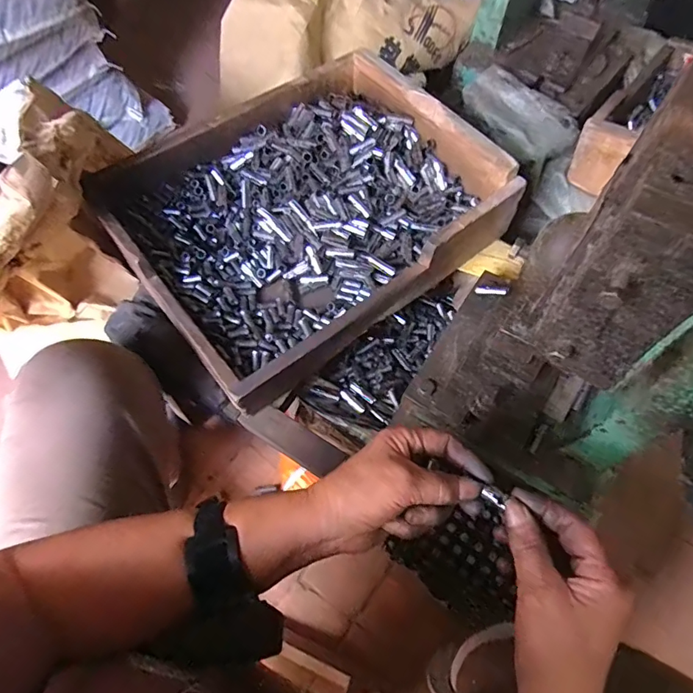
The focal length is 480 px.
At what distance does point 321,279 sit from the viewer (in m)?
0.626

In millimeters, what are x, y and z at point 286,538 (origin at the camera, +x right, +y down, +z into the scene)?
(-41, 131, 324)

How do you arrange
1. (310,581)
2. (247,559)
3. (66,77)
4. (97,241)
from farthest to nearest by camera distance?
1. (66,77)
2. (310,581)
3. (97,241)
4. (247,559)

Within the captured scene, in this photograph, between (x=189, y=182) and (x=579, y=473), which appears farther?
(x=189, y=182)

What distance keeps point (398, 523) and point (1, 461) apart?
0.370 metres

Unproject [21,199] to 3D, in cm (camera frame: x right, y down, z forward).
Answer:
(-33.3, -15.0, 48.7)

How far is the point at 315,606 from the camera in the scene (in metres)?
0.785

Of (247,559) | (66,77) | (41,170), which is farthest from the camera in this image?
(66,77)

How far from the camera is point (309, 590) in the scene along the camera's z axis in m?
0.795

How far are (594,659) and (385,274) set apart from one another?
0.457 meters

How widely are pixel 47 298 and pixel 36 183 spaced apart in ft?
0.554

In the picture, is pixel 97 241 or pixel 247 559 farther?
pixel 97 241

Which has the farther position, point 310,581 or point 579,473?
point 310,581

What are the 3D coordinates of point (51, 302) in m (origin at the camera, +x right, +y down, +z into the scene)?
(-0.372, -0.056, 0.601)

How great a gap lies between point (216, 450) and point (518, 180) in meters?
0.670

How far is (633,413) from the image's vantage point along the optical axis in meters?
0.400

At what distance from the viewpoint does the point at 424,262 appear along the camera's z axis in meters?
0.576

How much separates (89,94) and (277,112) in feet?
2.297

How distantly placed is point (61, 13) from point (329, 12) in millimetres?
536

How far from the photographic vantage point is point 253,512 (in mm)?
334

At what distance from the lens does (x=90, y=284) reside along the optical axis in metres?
0.619

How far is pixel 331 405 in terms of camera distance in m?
0.620

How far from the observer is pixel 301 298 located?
2.052 feet
